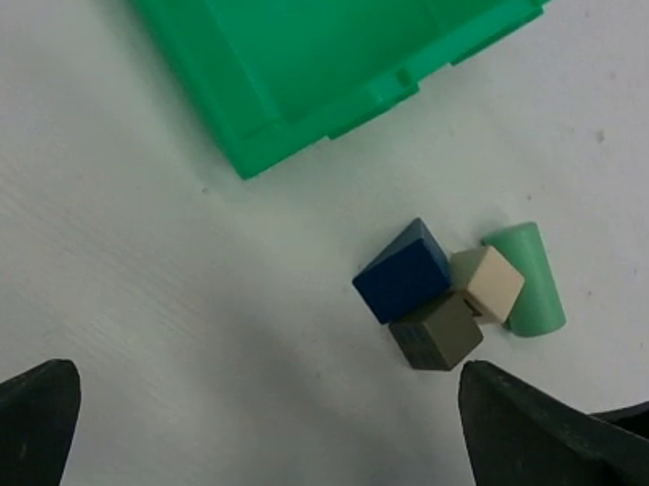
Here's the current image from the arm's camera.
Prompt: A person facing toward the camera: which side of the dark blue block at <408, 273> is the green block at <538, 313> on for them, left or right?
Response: Left.

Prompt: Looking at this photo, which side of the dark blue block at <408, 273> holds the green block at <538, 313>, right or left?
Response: Right.

